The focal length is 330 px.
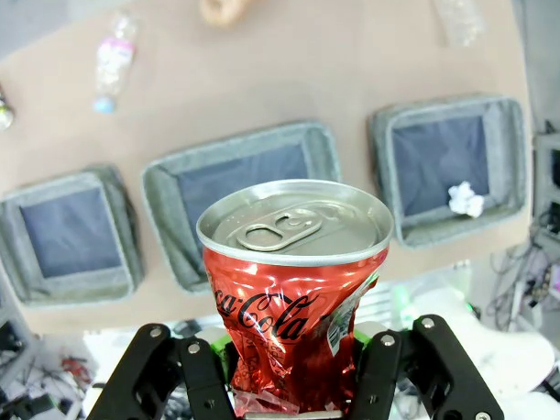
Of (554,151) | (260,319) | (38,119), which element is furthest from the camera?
(554,151)

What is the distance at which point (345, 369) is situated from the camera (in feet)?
0.36

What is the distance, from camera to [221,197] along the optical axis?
1.804 ft

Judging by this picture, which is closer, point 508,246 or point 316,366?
point 316,366

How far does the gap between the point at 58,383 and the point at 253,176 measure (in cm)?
218.1

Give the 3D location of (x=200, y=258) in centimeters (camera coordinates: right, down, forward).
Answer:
(-13.9, 8.4, 57.1)

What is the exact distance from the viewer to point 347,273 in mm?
98

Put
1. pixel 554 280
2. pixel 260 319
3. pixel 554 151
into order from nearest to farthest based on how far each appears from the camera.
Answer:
pixel 260 319 → pixel 554 151 → pixel 554 280

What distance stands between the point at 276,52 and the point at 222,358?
496 millimetres

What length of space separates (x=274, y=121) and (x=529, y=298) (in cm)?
211.2

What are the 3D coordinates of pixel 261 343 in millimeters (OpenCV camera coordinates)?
(-6, 44, 104)

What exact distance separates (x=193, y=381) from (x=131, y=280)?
0.48 meters

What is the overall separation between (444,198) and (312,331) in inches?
22.26

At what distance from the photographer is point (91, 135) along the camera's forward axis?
509 millimetres

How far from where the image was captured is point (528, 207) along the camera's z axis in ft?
2.00

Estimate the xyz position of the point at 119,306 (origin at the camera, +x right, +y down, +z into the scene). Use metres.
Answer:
(-0.321, 0.193, 0.599)

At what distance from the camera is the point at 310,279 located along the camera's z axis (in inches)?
3.78

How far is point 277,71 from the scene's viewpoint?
0.51 metres

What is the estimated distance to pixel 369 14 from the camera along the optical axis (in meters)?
0.49

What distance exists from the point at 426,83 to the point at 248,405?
58.0 centimetres

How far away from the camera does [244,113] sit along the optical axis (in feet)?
1.71

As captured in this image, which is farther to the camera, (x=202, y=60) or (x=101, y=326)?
(x=101, y=326)

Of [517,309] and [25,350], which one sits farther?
[517,309]
